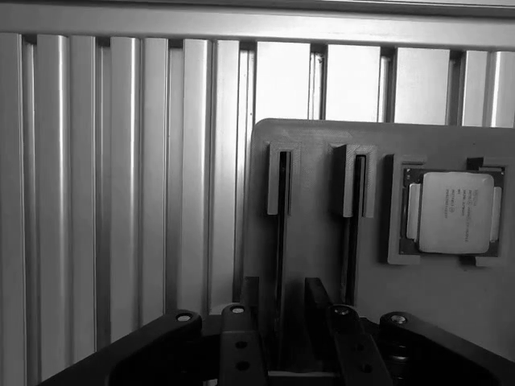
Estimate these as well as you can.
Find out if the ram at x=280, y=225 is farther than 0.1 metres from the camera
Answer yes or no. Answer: yes
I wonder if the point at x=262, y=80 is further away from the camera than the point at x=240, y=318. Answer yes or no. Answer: yes
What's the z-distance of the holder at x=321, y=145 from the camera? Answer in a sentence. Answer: From the look of it, the holder at x=321, y=145 is 0.174 metres from the camera.
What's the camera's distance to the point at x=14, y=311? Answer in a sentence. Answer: The range from the camera to the point at x=14, y=311 is 0.184 metres.
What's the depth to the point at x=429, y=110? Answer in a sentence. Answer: The image puts the point at x=429, y=110 at a depth of 0.181 metres.
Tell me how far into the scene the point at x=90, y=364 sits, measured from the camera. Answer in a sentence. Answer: The point at x=90, y=364 sits 0.076 metres from the camera.
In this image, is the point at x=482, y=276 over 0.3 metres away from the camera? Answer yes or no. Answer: no
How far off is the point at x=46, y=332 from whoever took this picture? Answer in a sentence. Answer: The camera is separated from the point at x=46, y=332 by 0.184 metres.
